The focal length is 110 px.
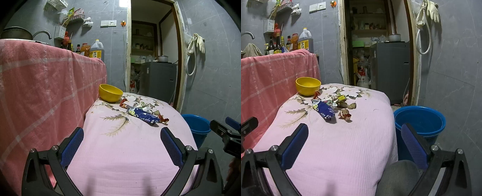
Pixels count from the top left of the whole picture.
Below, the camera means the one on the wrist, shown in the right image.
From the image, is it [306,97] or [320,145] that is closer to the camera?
[320,145]

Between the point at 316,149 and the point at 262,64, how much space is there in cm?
37.3

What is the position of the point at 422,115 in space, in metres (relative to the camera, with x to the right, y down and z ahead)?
(0.353, 0.102, 0.541)

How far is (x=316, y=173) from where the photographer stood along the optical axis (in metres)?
0.161

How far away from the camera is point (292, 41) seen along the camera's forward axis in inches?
27.77

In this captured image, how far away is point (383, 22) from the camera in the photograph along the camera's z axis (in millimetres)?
1836

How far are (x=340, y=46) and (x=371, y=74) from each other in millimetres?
960

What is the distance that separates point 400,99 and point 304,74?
1.258m

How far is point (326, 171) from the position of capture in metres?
0.168

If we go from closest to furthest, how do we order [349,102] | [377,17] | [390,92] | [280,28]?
[349,102], [280,28], [390,92], [377,17]

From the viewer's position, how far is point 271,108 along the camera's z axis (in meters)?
0.340

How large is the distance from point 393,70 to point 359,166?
1297 mm

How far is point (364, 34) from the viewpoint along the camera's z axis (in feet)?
6.506

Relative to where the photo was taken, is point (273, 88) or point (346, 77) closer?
point (273, 88)

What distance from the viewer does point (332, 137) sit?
261 millimetres

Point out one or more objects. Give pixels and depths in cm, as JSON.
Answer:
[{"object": "blue bucket", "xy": [420, 120], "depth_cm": 55.5}, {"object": "blue wrapper", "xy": [325, 111], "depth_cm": 34.4}]

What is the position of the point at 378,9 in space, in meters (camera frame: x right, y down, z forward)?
(0.393, -1.841, 1.706)

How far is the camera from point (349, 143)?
24.4 centimetres
